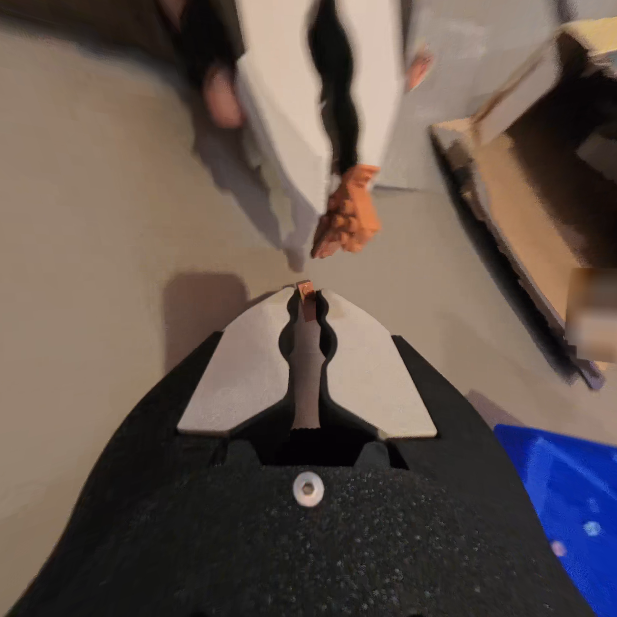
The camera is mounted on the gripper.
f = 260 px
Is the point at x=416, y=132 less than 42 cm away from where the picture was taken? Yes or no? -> yes
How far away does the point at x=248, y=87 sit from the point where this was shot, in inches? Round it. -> around 4 in
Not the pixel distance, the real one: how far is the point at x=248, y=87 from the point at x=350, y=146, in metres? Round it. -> around 0.04 m
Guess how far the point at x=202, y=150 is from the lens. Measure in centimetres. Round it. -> around 18 cm
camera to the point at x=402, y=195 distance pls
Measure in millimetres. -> around 220 mm
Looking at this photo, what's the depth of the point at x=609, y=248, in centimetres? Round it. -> around 27 cm
